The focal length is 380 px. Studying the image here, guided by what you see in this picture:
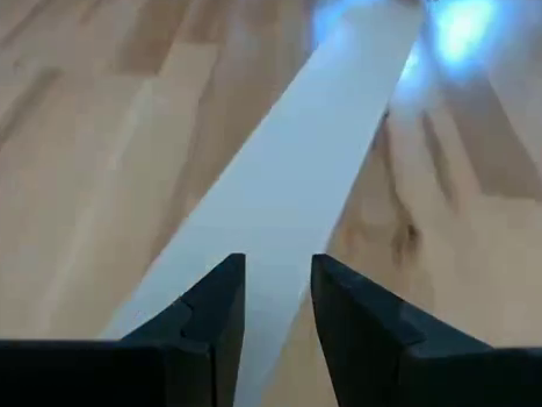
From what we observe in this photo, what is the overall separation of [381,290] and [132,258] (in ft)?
0.472

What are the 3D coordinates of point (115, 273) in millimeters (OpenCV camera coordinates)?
(-78, 35, 183)

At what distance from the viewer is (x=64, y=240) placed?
0.190 metres

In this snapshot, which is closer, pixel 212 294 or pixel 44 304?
pixel 212 294

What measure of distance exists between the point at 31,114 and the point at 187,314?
9.67 inches

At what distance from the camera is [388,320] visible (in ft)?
0.219

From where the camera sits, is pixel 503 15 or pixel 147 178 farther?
pixel 503 15

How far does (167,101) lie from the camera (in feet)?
0.895

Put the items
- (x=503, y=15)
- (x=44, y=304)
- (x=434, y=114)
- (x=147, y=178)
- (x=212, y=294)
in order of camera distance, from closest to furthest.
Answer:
(x=212, y=294) → (x=44, y=304) → (x=147, y=178) → (x=434, y=114) → (x=503, y=15)

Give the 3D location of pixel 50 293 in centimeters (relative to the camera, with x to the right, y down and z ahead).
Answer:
(-10.5, 4.3, 17.1)

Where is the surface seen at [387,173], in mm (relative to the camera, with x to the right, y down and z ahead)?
(76, -19, 254)

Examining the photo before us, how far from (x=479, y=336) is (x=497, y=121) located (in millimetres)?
194

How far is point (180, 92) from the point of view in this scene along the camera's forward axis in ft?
0.922

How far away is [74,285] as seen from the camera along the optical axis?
0.576 ft

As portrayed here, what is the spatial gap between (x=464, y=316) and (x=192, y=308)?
17.3 cm

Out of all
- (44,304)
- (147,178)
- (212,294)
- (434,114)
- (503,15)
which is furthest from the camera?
(503,15)

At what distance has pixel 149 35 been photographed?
328 mm

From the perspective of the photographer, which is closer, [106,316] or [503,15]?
[106,316]

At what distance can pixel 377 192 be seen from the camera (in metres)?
0.242

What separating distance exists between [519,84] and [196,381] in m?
0.402

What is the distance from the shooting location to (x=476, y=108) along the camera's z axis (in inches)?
12.48

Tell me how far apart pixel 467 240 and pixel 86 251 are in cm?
21.4

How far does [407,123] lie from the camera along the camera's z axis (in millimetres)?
291
